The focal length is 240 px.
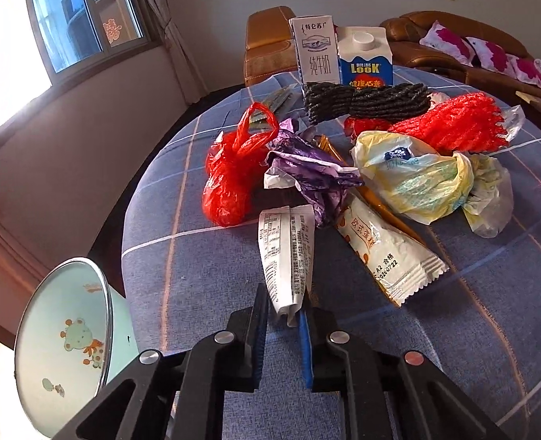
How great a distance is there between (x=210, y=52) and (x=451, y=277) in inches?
104.51

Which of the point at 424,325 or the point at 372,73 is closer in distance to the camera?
the point at 424,325

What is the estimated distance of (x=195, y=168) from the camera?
0.816 ft

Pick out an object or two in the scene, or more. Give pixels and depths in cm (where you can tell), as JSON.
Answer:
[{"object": "blue checked tablecloth", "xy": [209, 288], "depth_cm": 14.2}, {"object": "purple wrapper", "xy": [312, 172], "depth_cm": 14.0}, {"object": "white snack wrapper", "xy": [287, 248], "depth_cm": 12.3}, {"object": "mint enamel basin", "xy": [66, 347]}, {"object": "red plastic bag", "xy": [233, 172], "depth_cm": 16.6}, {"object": "yellow-white bag", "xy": [423, 180], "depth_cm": 13.2}]

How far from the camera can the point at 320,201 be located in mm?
150

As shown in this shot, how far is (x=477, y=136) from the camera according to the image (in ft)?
0.306

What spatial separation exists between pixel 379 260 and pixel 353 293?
0.076ft

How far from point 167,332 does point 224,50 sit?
261.0 cm

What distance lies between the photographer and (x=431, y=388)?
47mm

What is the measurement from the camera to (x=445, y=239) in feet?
0.431

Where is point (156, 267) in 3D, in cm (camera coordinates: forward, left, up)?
(16.1, 8.3, -3.4)

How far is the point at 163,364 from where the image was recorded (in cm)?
6.4

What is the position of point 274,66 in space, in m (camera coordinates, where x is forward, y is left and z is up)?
(0.934, -0.010, 0.680)

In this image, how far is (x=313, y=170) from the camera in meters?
0.141

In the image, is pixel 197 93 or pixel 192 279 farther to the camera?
pixel 197 93

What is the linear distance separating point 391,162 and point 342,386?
134mm

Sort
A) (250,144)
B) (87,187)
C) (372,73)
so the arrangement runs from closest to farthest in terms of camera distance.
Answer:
(250,144)
(372,73)
(87,187)

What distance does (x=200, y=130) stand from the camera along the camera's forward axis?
1.035 feet
